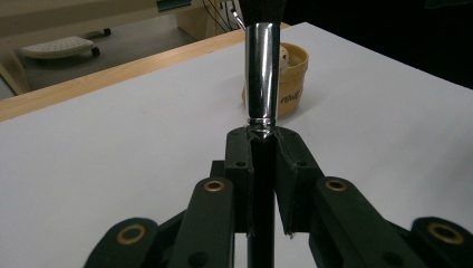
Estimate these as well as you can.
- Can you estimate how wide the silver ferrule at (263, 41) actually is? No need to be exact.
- Around 11 millimetres.
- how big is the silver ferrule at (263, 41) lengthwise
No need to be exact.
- Around 35 millimetres.
